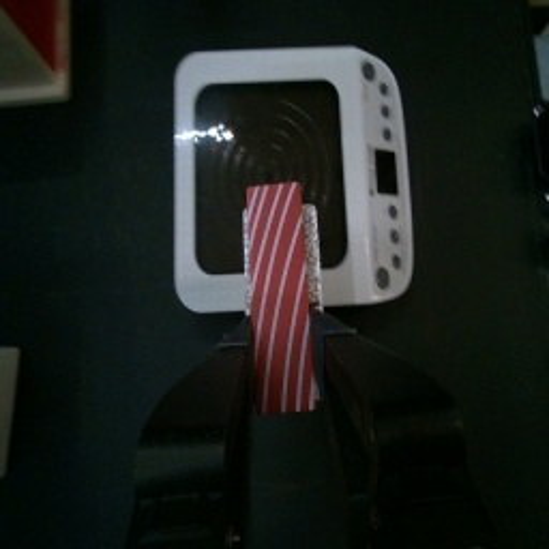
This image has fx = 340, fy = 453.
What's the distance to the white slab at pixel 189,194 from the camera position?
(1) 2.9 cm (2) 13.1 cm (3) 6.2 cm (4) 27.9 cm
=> (4)
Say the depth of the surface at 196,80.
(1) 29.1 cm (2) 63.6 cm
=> (1)
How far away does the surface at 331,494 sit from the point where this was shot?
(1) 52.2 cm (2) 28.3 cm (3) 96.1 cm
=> (2)
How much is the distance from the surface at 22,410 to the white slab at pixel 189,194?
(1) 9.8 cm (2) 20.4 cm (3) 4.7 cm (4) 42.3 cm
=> (2)
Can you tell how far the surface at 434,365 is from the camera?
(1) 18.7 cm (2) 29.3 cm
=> (2)
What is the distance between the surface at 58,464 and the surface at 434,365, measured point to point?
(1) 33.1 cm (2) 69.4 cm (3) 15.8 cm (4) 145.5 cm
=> (1)
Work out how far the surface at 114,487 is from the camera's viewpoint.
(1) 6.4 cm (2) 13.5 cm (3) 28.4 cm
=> (3)
